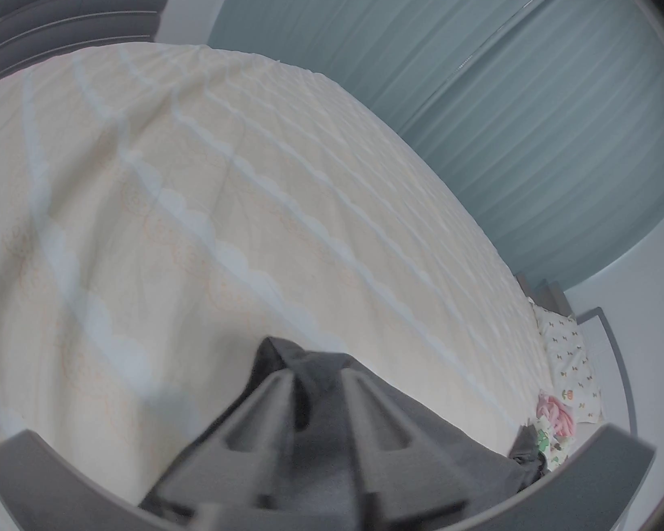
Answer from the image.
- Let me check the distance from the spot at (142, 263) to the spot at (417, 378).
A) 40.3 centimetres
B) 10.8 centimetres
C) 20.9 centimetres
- C)
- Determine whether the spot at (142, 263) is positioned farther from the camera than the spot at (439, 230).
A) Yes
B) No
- B)
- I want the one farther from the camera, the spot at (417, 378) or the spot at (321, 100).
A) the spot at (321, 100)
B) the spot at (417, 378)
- A)
